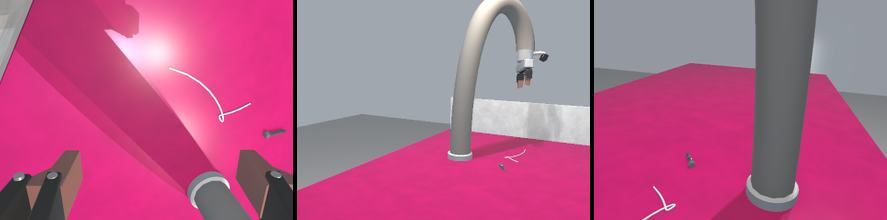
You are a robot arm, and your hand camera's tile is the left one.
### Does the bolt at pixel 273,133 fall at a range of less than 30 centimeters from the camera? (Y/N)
N

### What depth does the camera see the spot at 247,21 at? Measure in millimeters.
370 millimeters

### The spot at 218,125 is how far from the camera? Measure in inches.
17.4 inches

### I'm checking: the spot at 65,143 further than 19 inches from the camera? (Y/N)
N

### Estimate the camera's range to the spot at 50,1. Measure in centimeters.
30.0 centimeters

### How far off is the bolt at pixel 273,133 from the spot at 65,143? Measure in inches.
15.8 inches

